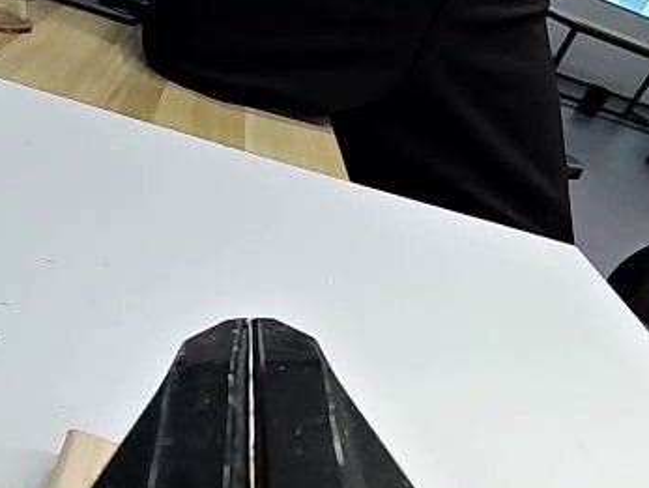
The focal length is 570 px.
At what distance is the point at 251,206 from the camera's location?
0.382 metres

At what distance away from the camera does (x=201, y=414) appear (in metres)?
0.065

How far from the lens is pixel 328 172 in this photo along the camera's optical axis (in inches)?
22.18

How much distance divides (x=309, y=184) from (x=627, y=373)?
9.92 inches

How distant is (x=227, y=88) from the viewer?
1.986 ft

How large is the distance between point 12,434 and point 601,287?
476mm

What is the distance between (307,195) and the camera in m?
0.433

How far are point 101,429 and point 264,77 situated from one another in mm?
479

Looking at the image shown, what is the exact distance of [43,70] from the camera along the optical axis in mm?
509

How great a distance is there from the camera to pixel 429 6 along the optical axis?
60.7 centimetres

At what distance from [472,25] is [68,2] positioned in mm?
466

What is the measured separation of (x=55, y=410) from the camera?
7.20 inches

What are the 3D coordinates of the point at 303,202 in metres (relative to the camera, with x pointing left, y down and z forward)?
(0.016, -0.029, 0.420)

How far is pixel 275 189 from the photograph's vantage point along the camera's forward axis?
16.62 inches

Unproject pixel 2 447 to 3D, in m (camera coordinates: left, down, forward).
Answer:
(0.102, 0.064, 0.162)

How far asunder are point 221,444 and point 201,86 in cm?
59.1

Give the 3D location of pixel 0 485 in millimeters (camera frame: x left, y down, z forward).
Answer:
(97, 72, 152)

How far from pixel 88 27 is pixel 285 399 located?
0.703 metres
